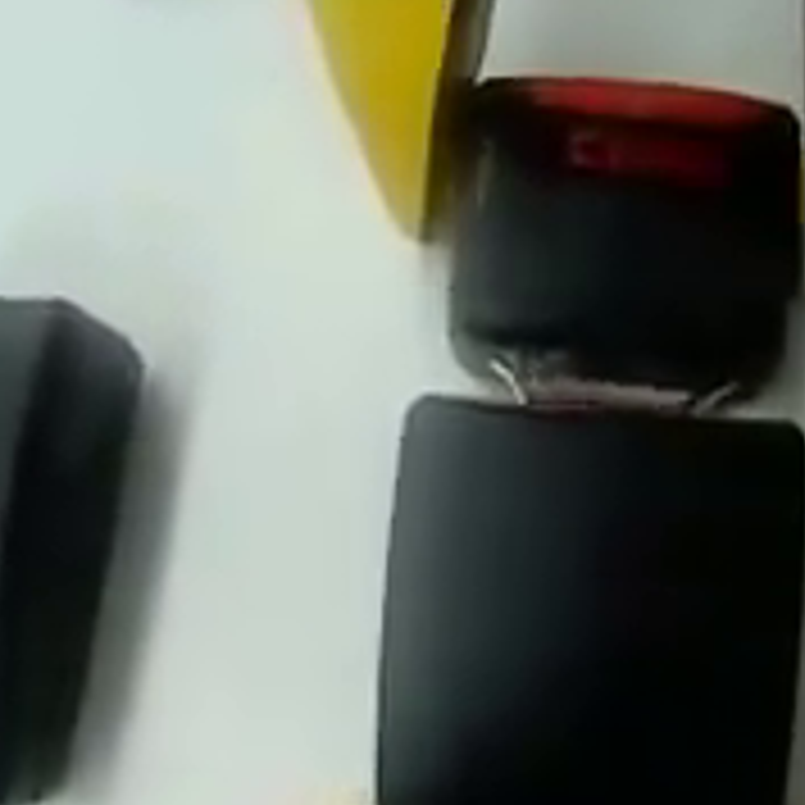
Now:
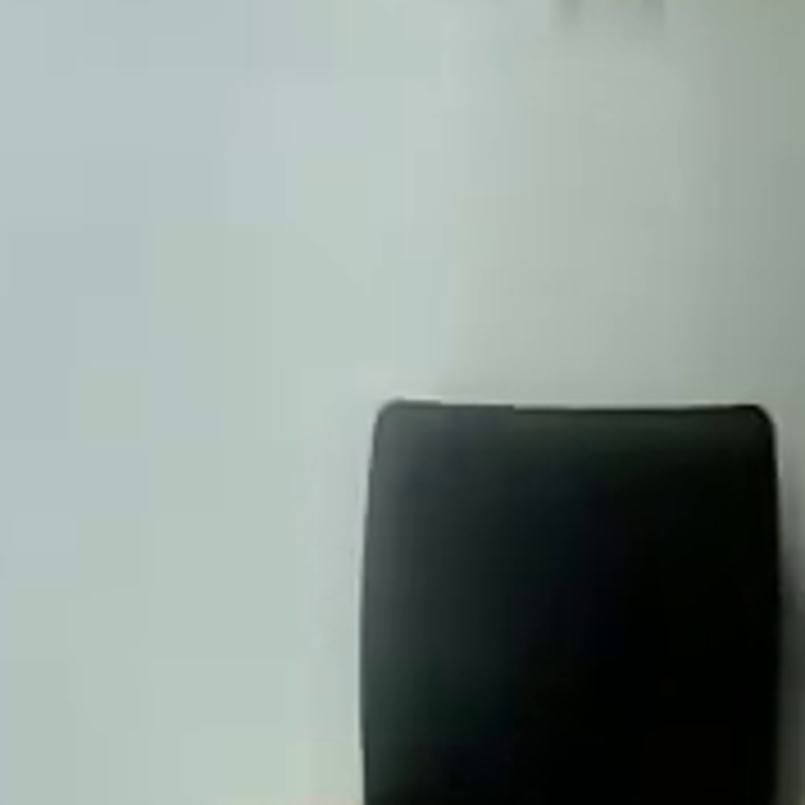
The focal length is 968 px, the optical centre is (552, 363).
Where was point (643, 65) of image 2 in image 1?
[219, 6]
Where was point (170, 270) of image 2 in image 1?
out of view
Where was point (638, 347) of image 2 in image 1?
[130, 238]
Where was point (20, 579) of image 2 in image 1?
out of view
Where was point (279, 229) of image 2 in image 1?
out of view
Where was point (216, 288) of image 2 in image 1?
out of view
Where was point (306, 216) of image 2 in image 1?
out of view
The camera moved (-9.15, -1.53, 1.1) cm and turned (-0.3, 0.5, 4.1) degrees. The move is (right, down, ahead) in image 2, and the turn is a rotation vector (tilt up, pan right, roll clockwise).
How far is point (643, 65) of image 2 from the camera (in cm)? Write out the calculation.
Match in image 1: (219, 6)
Lens distortion: too large to triangulate
Estimated depth ≈ 16.8 cm
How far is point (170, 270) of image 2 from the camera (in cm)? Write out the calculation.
Match in image 1: out of view, so can't triangulate
Estimated depth ≈ 15.5 cm
